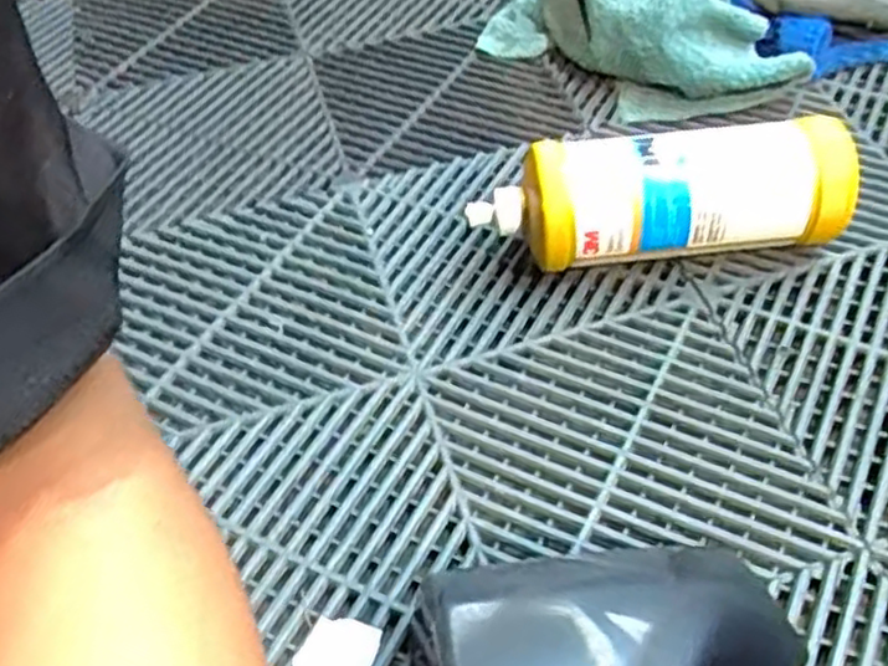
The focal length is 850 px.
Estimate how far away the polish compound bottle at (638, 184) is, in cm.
56.9
